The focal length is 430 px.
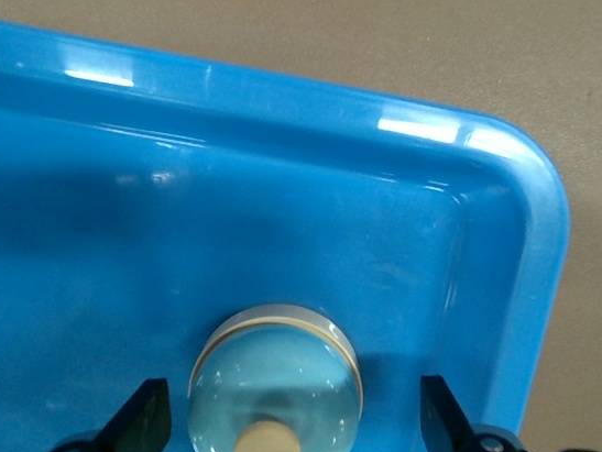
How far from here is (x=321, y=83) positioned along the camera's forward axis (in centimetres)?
12.2

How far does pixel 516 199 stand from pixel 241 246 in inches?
3.76

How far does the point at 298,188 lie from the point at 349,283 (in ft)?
0.132

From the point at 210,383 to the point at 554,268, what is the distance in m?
0.114

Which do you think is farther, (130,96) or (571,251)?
(571,251)

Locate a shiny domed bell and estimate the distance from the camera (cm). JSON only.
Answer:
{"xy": [276, 387], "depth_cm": 13.1}

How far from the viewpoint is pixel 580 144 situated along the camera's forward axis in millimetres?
155

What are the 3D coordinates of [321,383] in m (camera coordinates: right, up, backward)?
(0.007, -0.050, -0.134)

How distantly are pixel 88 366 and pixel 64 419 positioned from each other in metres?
0.025

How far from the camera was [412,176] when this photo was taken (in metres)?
0.148

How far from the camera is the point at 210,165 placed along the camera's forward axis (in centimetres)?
15.6

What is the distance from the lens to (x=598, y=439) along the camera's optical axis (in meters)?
0.170

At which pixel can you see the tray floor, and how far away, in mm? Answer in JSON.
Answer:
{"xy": [134, 249], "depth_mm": 161}

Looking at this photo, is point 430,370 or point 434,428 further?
point 430,370

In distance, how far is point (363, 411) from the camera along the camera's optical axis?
16.7cm

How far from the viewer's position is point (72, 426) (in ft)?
0.563

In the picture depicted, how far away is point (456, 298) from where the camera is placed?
6.10 inches

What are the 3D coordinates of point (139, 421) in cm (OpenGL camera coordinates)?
(-4.8, -5.8, -12.7)

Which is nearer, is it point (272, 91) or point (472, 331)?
point (272, 91)
